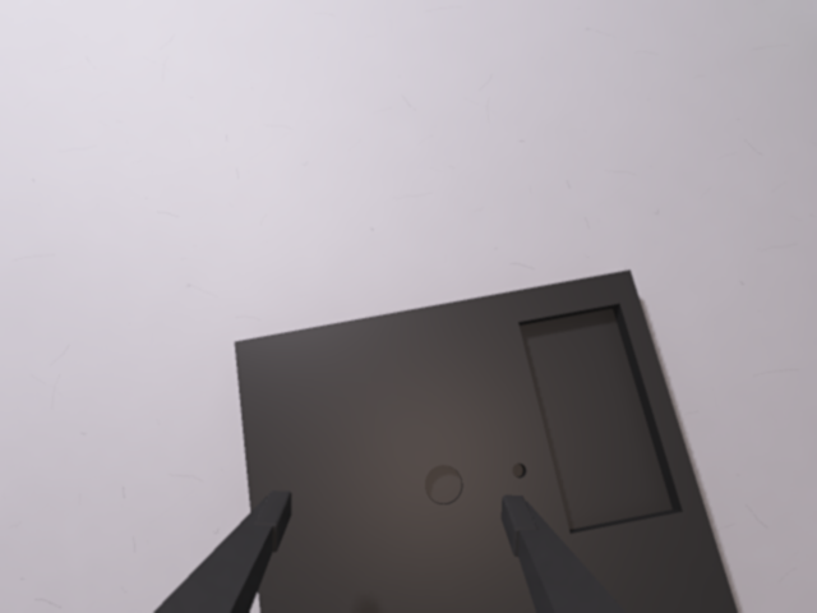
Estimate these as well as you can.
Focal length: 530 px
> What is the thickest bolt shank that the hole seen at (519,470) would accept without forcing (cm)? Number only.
0.6
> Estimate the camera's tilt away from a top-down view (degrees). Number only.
16
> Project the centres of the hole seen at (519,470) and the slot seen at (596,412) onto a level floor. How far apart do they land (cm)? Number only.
4.0
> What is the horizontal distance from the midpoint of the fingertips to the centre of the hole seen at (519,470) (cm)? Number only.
4.8
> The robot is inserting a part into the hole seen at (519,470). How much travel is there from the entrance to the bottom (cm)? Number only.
0.8
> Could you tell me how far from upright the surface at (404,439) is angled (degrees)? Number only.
90
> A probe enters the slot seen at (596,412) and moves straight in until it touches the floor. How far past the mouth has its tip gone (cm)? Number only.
0.9
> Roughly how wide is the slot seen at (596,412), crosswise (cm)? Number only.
4.5
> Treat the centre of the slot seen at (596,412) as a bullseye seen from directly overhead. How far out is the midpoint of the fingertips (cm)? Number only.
8.6
